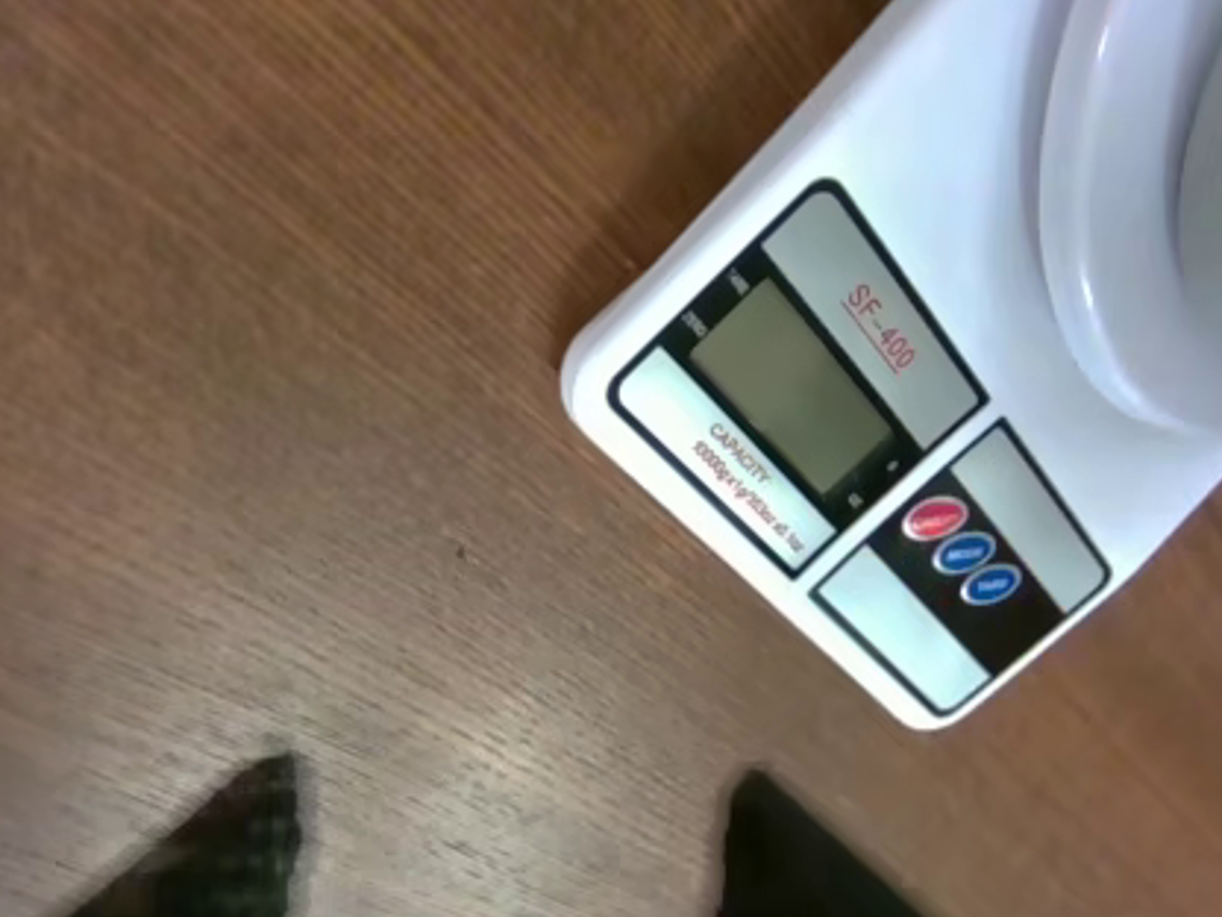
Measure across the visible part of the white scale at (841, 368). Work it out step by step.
Physical size ≈ 11.7 cm
Edge pixels: (746, 579), (1188, 107)
Size in the image = sqrt((1188 - 746)^2 + (579 - 107)^2) = 647 px
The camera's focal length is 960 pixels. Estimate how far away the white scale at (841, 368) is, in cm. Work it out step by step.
Depth = focal length * physical size / size in the image = 960 * 11.7 / 647 = 17.4 cm
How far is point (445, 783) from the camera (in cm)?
21.5
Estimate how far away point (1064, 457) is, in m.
0.213
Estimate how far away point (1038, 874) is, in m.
0.317
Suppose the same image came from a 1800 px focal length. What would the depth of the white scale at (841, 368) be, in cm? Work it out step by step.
Depth = focal length * physical size / size in the image = 1800 * 11.7 / 647 = 32.6 cm
